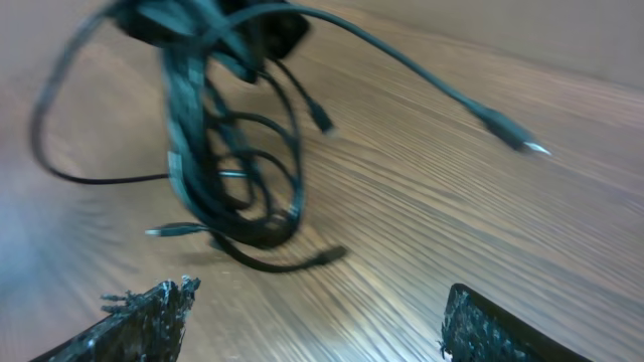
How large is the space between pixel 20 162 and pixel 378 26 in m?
0.62

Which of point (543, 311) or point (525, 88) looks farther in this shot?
point (525, 88)

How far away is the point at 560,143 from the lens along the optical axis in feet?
1.14

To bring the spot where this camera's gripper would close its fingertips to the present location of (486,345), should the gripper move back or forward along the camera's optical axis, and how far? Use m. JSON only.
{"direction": "back", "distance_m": 0.021}

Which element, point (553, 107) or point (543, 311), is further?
point (553, 107)

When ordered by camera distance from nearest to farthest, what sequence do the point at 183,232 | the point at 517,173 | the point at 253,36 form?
the point at 253,36 < the point at 517,173 < the point at 183,232

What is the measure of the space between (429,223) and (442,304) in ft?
0.25

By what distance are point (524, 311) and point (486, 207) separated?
98mm

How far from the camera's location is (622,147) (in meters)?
0.33

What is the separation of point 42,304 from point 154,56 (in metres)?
0.48

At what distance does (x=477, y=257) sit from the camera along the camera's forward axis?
289mm

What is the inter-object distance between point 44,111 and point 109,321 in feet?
2.34

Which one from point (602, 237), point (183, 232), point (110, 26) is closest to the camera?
point (602, 237)

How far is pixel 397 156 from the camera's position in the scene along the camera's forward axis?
0.38m

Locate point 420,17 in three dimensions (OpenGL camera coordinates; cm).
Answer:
(16.4, 26.4, -52.9)

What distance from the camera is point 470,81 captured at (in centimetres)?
43.4

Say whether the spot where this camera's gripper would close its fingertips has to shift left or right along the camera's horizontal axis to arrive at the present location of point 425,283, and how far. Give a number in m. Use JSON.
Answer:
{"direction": "right", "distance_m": 0.092}

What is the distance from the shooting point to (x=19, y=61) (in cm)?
68.6

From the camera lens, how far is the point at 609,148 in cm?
33.4

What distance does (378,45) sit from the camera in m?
0.52

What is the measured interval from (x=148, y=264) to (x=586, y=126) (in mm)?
500

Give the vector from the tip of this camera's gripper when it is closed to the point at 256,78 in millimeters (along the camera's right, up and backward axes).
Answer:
(-36, 93, -93)

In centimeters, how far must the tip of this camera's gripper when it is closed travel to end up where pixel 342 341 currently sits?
19.9

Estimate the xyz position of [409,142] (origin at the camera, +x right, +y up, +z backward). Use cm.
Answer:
(10.6, 4.4, -38.7)

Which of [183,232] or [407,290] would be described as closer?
[407,290]

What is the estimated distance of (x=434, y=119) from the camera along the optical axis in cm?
40.3

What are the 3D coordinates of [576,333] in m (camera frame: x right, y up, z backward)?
(0.191, -0.115, -0.241)
